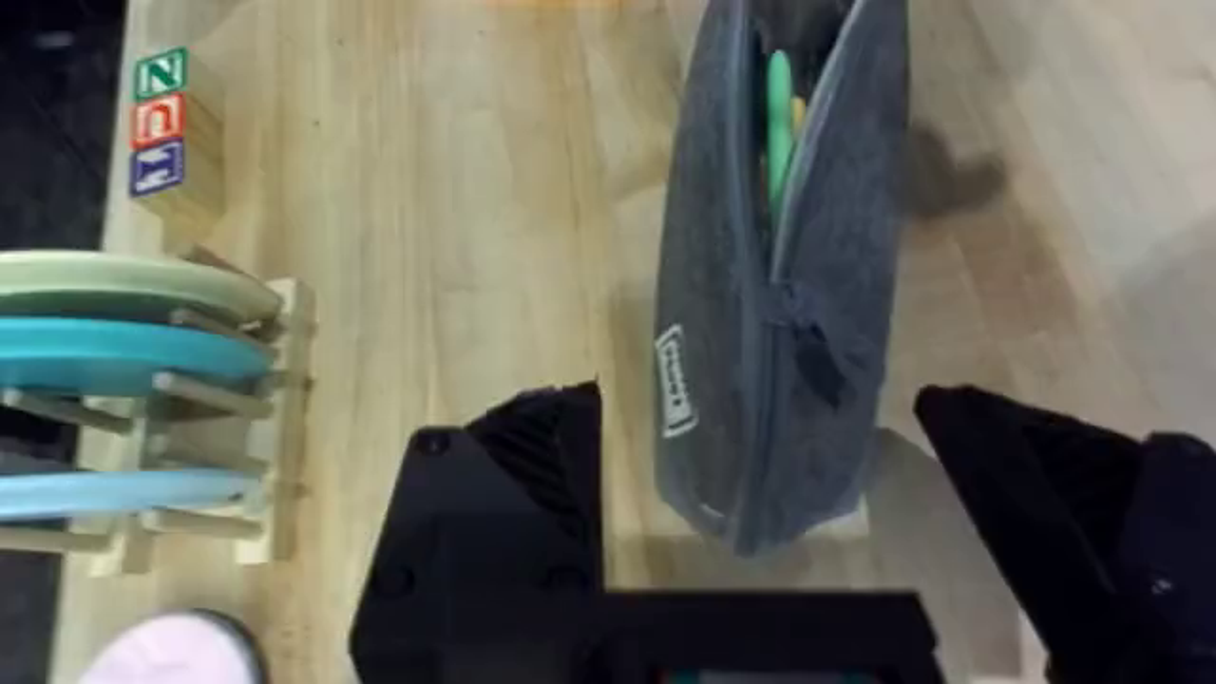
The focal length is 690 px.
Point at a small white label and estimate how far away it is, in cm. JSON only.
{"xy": [673, 380], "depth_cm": 24.2}
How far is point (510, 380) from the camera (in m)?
0.300
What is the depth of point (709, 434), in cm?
22.1
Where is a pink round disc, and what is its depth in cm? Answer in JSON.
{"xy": [179, 648], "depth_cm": 27.1}
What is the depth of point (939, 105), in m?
0.309
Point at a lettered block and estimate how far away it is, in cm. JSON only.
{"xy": [158, 114], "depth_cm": 34.8}
